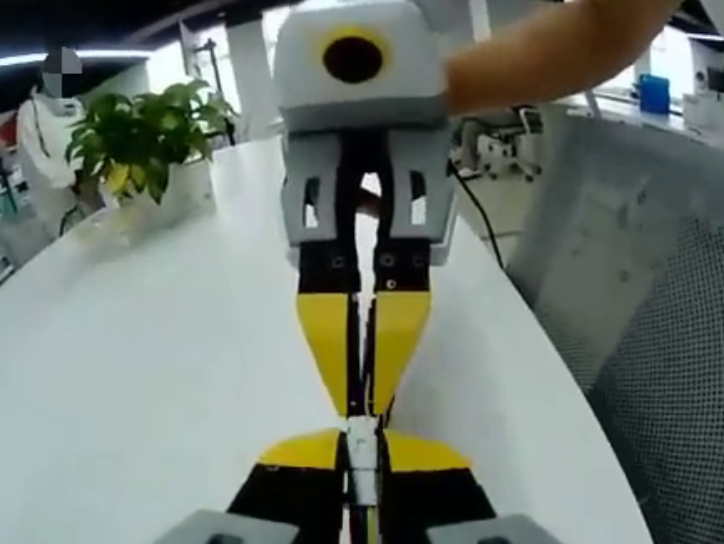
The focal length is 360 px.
From where the picture was taken, pixel 146,446 is about 20.8 centimeters away.
From where the picture was taken, pixel 249,42 is about 462.0 centimeters away.
From where the picture was taken, pixel 323,253 is about 14.2 centimeters away.
